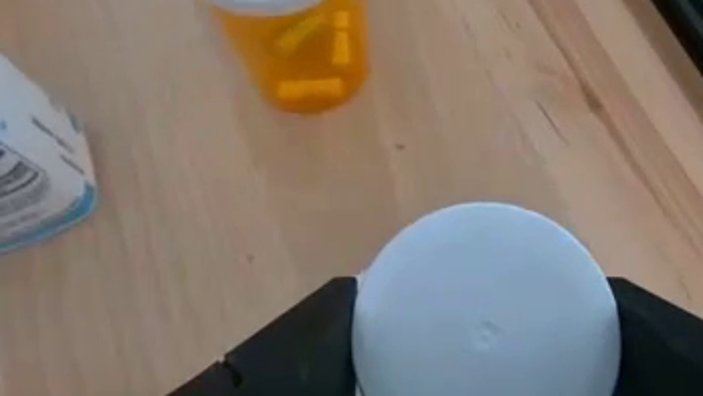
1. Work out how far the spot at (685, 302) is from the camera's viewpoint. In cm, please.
around 32.0 centimeters
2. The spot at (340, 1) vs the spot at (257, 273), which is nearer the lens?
the spot at (340, 1)
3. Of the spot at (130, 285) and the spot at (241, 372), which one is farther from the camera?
the spot at (130, 285)
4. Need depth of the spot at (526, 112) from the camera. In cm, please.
around 35.9 centimeters
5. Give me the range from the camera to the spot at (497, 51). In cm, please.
around 37.1 centimeters
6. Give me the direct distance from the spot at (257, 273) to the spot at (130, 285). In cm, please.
around 3.7 centimeters
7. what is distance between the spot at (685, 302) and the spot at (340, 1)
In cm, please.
around 25.8 centimeters
